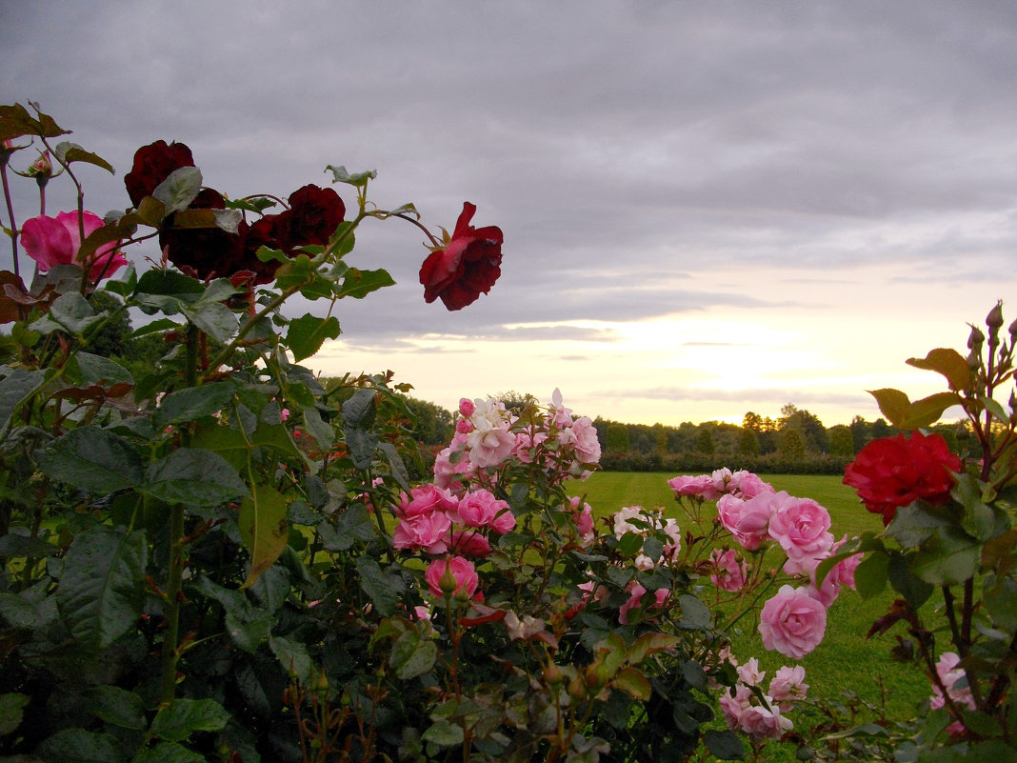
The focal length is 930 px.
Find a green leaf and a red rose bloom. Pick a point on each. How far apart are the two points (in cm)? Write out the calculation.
Green leaf: at (103, 584), depth ≈ 57.7 cm
Red rose bloom: at (902, 472), depth ≈ 61.4 cm
Gap across the image ≈ 51.6 cm
Depth gap = 61.4 − 57.7 = 3.7 cm
Total distance = √(gap across the image² + depth gap²) = √(51.6² + 3.7²) = 51.7 cm
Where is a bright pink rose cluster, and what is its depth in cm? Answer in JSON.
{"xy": [516, 443], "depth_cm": 110.5}
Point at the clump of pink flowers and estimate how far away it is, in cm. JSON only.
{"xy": [787, 532], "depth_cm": 82.8}
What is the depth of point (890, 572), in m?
0.617
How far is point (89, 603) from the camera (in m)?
0.572
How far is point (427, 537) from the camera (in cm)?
85.3
